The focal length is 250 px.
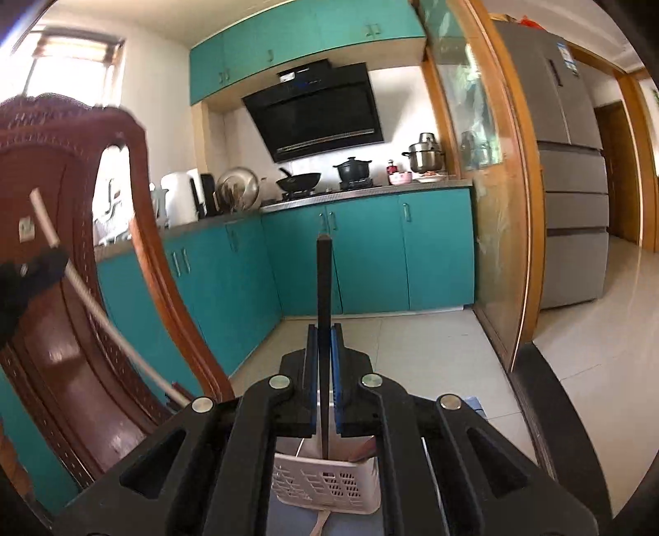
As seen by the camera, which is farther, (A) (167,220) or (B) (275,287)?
(B) (275,287)

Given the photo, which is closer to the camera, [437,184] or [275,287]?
[437,184]

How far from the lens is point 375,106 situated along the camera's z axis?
1.465 meters

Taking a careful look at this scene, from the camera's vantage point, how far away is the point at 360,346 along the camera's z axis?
131.3 centimetres

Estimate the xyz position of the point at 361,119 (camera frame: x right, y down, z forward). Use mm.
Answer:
(248, -1044, 1557)

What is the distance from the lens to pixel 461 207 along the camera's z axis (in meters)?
1.242

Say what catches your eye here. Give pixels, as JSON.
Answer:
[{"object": "dark chopstick", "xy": [324, 280]}, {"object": "grey fridge", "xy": [573, 186]}, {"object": "white chopstick", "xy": [99, 313]}, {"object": "pale chopstick", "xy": [320, 524]}]

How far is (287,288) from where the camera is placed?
5.426 feet

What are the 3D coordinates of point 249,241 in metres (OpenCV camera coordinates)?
(-0.438, -0.152, 1.408)

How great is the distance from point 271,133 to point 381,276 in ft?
4.339

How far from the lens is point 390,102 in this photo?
1.606 metres

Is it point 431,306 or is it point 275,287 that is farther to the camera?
point 275,287

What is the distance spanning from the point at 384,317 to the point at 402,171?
1046mm

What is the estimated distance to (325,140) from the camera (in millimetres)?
1722

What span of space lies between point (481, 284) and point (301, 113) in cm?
163.1

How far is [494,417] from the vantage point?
647 mm

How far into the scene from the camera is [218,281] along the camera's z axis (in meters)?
1.121

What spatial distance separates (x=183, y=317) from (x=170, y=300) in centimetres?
3.1
